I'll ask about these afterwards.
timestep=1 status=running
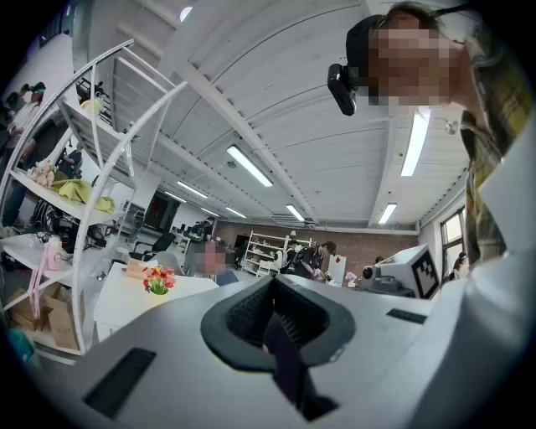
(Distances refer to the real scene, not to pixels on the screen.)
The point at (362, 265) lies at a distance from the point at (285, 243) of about 3.0 m.
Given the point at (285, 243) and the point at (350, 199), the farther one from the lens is the point at (285, 243).
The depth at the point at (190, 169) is 3.6 m.
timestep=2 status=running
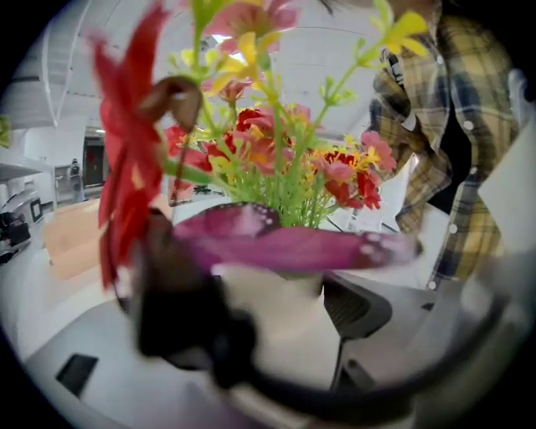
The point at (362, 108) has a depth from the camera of 2.0 m.
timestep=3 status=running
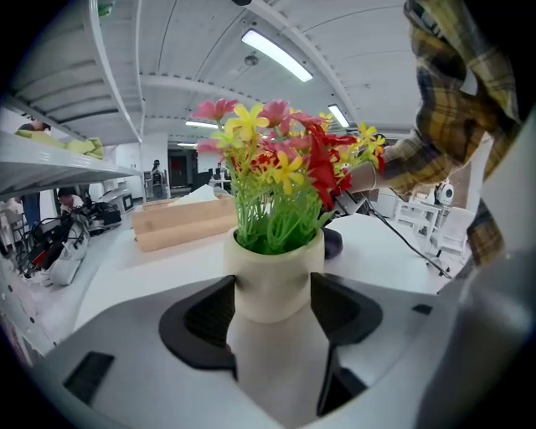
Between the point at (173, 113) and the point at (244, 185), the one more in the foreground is the point at (244, 185).
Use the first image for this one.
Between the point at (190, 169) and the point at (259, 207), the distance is 2.8 m.
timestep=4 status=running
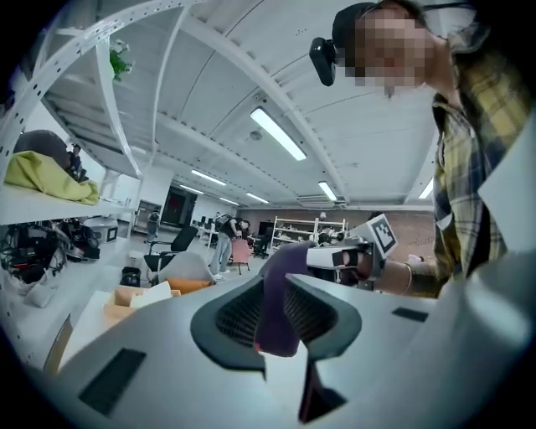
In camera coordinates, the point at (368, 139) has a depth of 1.7 m.
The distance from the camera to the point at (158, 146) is 2.9 m.
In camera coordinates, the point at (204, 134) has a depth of 2.4 m.
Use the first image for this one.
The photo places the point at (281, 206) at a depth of 4.6 m.
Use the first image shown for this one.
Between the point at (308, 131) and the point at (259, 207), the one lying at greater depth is the point at (259, 207).
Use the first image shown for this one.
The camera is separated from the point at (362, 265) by 3.7 m.
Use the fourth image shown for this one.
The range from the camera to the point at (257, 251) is 5.3 m.
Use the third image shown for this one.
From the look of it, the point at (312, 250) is 0.1 m from the camera.
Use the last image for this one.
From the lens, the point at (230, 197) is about 5.4 m away.
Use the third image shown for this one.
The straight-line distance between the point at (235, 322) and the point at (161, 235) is 0.2 m.
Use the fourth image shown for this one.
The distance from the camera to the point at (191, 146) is 2.8 m.
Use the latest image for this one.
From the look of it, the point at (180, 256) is 1.0 m from the camera.
